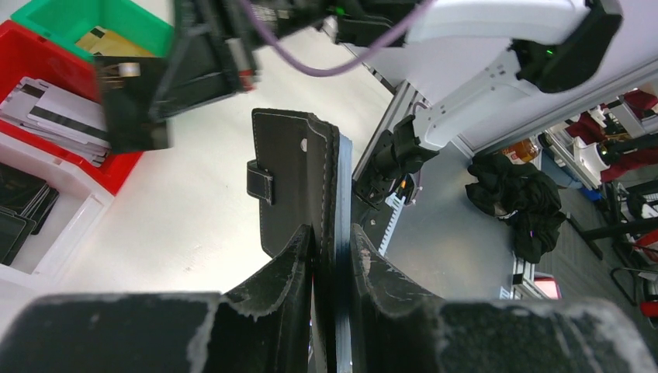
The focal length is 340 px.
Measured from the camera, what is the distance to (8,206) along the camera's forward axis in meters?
0.354

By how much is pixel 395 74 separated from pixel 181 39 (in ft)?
2.322

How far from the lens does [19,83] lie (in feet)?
1.313

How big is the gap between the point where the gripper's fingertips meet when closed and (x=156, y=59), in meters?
0.243

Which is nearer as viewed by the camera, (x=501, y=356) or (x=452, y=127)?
(x=501, y=356)

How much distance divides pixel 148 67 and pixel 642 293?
16.019ft

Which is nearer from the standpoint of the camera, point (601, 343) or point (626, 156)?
point (601, 343)

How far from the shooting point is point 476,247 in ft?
2.648

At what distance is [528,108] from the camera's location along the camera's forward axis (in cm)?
80.7

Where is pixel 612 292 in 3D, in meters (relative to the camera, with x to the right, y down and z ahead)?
(2.645, 0.999, 3.156)

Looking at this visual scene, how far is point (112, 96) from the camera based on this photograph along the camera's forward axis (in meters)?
0.283

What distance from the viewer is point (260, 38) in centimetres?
30.2

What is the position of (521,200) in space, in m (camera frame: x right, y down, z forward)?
(0.484, 0.035, 0.861)

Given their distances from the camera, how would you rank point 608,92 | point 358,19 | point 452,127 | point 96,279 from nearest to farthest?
point 358,19
point 96,279
point 452,127
point 608,92

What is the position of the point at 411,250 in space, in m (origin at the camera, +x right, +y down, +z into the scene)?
(0.158, 0.129, 0.686)

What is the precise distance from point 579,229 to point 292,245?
12.912 ft

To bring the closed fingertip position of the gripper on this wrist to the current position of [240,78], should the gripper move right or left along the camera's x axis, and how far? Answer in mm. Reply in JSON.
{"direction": "left", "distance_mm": 82}

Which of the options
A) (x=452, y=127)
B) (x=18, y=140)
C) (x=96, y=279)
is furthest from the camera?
(x=452, y=127)

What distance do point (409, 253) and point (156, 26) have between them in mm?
582

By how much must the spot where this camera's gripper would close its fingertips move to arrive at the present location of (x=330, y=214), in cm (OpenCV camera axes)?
(0.1, -0.9, -3.4)

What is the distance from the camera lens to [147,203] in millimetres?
448

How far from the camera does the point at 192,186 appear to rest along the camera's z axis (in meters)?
0.489

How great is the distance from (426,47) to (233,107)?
1.654 ft

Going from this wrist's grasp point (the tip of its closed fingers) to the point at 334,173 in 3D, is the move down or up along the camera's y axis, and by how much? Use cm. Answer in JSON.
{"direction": "up", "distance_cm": 2.3}

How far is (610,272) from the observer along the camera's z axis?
3.293 metres

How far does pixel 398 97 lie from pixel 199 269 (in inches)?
24.46

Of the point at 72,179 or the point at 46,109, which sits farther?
the point at 46,109
